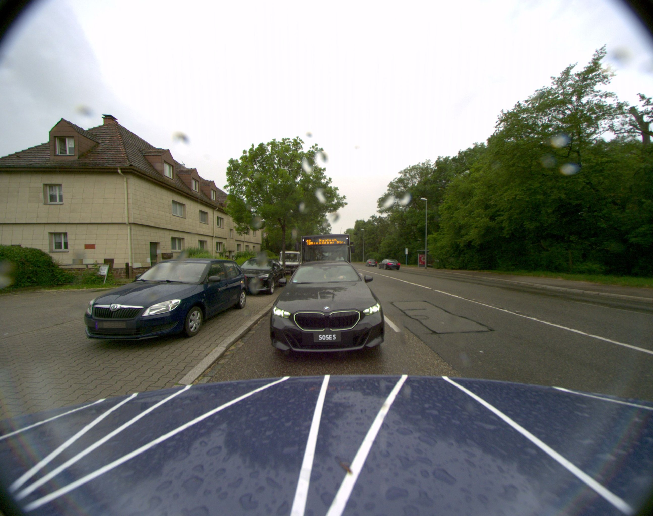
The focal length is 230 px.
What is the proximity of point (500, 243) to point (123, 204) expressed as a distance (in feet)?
101

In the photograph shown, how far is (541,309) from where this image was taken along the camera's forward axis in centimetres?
706

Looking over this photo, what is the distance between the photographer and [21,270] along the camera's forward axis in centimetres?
1016

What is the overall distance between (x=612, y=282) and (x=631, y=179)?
6.73m

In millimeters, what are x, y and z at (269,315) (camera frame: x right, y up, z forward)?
(-934, -872, 3671)

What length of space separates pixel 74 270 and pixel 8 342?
468 inches

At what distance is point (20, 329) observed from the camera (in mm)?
5138

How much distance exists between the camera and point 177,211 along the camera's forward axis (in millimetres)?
17266

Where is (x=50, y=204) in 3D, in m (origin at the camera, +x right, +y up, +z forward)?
(-15.52, 3.15, 12.82)

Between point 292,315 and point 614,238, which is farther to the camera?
point 614,238

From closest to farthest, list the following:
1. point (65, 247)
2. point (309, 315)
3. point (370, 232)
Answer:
point (309, 315)
point (65, 247)
point (370, 232)

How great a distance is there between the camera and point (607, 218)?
12776 millimetres

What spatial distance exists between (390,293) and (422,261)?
106 feet

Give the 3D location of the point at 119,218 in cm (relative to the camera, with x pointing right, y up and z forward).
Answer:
(-1158, 231, 1271)

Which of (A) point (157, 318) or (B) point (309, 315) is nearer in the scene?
(B) point (309, 315)

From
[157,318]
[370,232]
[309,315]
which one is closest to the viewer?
[309,315]

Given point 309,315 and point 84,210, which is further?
point 84,210

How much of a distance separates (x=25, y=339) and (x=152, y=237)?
1178 centimetres

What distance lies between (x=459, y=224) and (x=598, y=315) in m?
20.0

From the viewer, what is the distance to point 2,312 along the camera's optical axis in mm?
6792

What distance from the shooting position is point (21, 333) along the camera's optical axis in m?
4.91

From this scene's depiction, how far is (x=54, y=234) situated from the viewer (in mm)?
12779

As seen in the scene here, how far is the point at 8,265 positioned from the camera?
32.0 ft
